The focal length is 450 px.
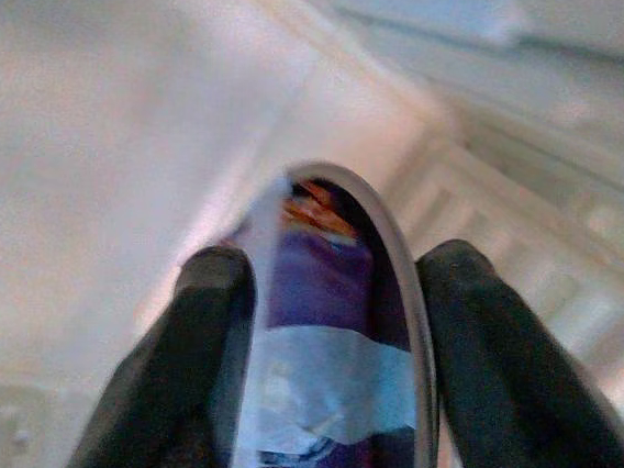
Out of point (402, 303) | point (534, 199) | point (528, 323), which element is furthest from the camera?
point (534, 199)

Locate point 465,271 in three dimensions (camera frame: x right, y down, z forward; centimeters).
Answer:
(2.8, 0.7, 7.9)

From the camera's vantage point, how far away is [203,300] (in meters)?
0.07

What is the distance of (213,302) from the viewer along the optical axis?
0.07 m

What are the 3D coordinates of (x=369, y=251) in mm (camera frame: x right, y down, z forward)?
(14, 4, 111)

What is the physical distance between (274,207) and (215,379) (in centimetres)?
6.4

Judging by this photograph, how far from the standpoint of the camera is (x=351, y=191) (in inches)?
4.66

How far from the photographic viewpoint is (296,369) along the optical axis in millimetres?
104

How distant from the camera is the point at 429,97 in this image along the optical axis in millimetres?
310

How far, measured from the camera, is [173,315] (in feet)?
0.23

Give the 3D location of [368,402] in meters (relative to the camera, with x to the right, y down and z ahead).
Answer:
(0.012, 0.037, 0.097)

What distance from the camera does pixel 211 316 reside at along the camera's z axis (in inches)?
2.84

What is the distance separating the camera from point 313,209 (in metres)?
0.12

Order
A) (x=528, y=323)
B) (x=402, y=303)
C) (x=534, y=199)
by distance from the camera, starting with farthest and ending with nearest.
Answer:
(x=534, y=199)
(x=402, y=303)
(x=528, y=323)

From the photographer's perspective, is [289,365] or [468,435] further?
[289,365]

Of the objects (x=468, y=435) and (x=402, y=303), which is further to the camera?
(x=402, y=303)

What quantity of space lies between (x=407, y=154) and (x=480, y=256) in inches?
10.27

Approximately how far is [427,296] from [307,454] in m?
0.05

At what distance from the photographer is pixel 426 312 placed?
0.08 meters

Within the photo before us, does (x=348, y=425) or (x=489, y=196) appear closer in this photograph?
(x=348, y=425)

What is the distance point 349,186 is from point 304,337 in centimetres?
4.2

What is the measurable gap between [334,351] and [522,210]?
221 mm
